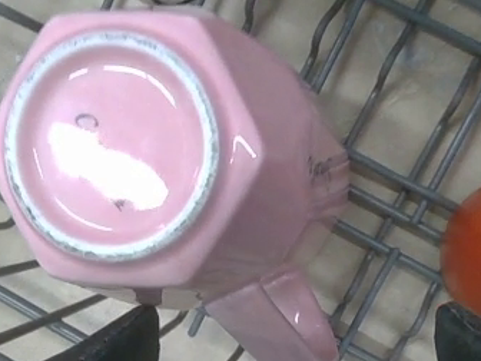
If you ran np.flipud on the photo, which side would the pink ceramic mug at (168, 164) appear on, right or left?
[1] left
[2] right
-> [1] left
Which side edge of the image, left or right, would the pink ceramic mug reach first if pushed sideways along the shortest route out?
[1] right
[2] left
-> [2] left
